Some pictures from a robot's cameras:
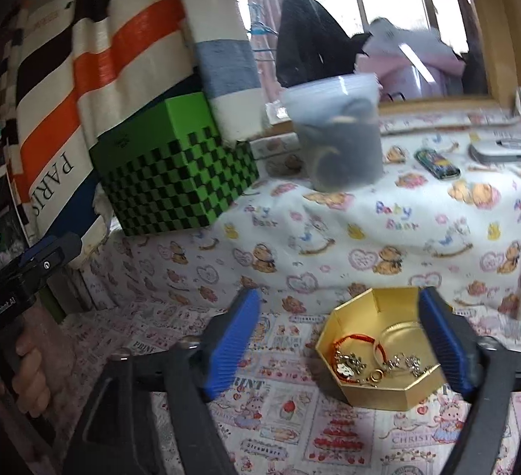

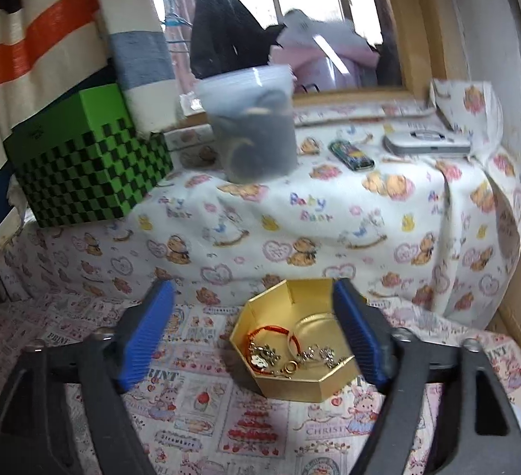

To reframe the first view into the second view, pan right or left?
right
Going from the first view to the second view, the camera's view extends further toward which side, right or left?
right
